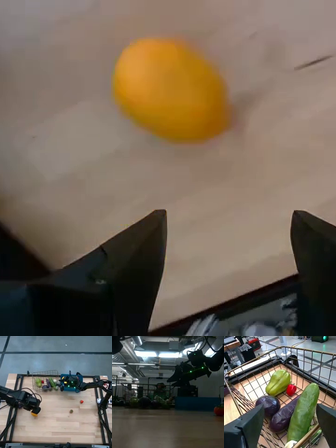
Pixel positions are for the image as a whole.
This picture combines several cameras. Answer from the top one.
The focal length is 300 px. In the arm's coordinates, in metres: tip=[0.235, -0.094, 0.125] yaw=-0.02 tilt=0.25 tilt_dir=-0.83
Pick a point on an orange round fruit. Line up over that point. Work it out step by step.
Orange round fruit: pixel (170, 89)
Spot straight below the gripper: (182, 126)
Offset right in the image ≈ -0.007 m
Offset up in the image ≈ 0.024 m
Image right, in the arm's axes = (cos(yaw), sin(yaw)) = (cos(-0.02), sin(-0.02)) = (1.000, -0.020)
Image up, in the arm's axes = (-sin(yaw), cos(yaw)) = (0.020, 1.000)
Move = offset right × image right + offset up × image up = -0.007 × (1.000, -0.020) + 0.024 × (0.020, 1.000) = (-0.007, 0.024) m
Target = tip + move = (0.235, -0.094) + (-0.007, 0.024) = (0.228, -0.070) m
Length of the move = √((-0.007)² + 0.024²) = 0.025 m
Lined up before the move (within 0.02 m)? 0.025 ≥ 0.02, so no
